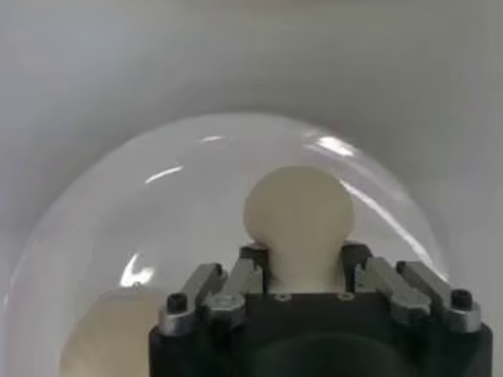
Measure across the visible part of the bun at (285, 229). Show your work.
Actual size ≈ 5.5 cm
Opposite edges: (246, 229), (352, 229)
Size in the image = 352 − 246 = 106 px
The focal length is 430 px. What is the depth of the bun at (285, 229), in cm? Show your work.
Depth = focal length × actual size ÷ size in the image = 430 × 5.5 ÷ 106 = 22.3 cm
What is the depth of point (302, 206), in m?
0.225
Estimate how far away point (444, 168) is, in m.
0.339
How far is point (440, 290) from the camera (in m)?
0.163
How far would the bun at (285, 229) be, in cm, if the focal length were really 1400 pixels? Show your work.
Depth = focal length × actual size ÷ size in the image = 1400 × 5.5 ÷ 106 = 72.6 cm
